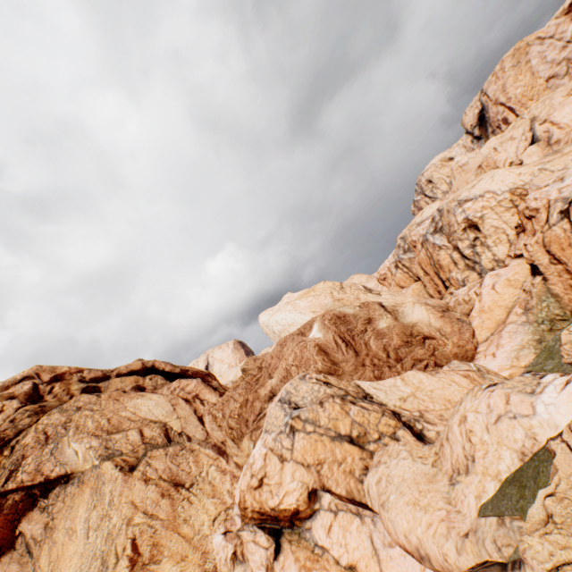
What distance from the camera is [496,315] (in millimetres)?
26734

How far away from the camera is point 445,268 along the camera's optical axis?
141ft

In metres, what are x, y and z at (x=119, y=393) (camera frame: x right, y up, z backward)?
(-14.83, -9.58, -25.45)

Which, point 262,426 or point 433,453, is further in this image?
point 262,426

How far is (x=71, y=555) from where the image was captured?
15188 millimetres

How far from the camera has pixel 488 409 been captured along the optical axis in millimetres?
10805

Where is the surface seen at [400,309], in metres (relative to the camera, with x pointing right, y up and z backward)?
(11.34, -2.34, -28.25)

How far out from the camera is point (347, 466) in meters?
16.2

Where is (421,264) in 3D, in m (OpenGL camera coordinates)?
(23.98, 3.72, -50.66)

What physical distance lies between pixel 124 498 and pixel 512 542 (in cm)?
1898

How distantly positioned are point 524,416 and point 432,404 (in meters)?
10.8

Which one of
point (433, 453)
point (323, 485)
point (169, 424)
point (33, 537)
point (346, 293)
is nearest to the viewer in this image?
point (433, 453)

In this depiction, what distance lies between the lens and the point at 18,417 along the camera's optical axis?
21.1m

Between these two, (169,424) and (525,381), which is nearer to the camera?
(525,381)

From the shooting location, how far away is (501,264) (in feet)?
120

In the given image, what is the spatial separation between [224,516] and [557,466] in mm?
17798

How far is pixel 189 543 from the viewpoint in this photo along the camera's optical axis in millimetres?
15930

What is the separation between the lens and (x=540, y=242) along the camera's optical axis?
22.1 metres

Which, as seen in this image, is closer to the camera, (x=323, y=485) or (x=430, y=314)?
(x=323, y=485)

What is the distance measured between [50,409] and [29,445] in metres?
4.52

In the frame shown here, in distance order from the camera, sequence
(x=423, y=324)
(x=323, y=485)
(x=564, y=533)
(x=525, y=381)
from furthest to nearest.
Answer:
(x=423, y=324), (x=323, y=485), (x=525, y=381), (x=564, y=533)

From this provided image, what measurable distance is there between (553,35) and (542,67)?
18.4 feet

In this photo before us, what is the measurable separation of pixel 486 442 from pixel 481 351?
19.0 m
